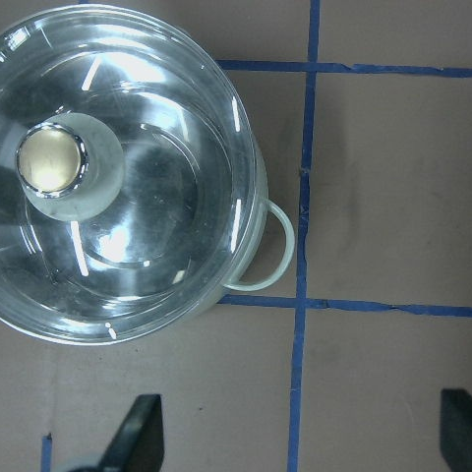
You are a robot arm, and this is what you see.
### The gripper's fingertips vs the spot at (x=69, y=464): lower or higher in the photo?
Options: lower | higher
higher

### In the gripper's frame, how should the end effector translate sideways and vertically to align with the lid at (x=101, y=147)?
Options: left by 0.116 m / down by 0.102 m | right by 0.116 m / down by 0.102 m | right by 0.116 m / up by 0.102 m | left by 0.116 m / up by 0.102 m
left by 0.116 m / up by 0.102 m

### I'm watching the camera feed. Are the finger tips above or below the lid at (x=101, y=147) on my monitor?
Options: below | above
below

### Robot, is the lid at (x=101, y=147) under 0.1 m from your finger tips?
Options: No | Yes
No

